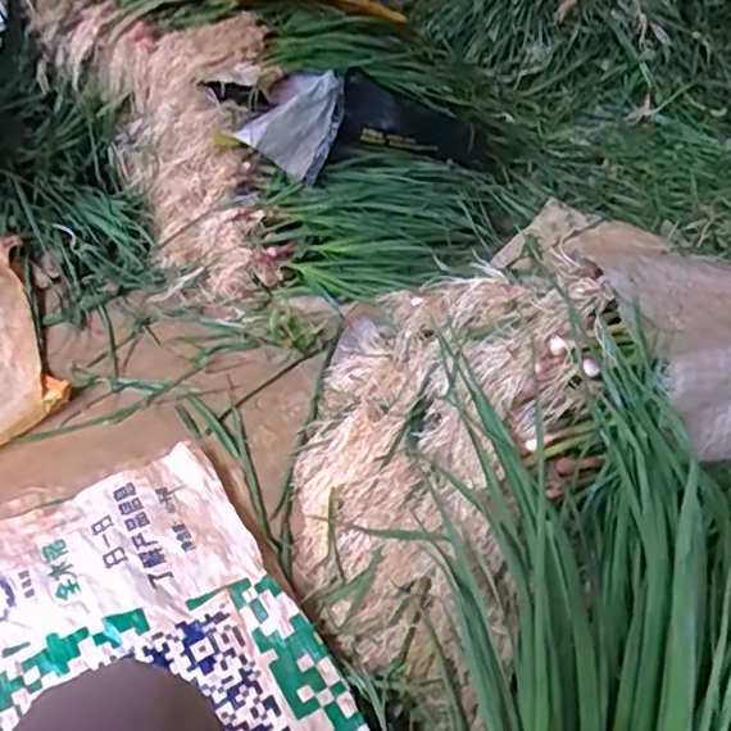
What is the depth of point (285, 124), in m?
1.258
